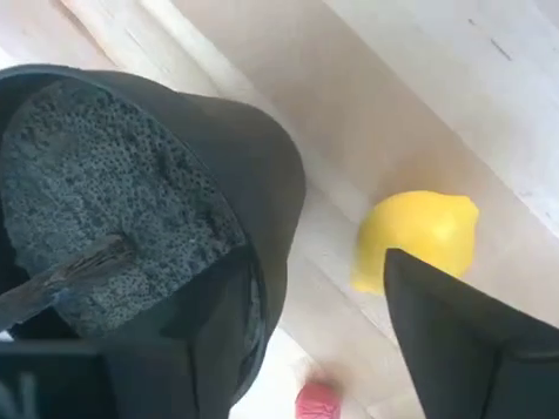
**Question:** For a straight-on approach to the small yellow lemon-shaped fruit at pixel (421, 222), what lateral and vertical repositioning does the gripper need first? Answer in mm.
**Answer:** 41 millimetres right; 2 millimetres up

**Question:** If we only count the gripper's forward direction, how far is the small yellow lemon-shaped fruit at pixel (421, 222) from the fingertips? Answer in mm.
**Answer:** approx. 36 millimetres

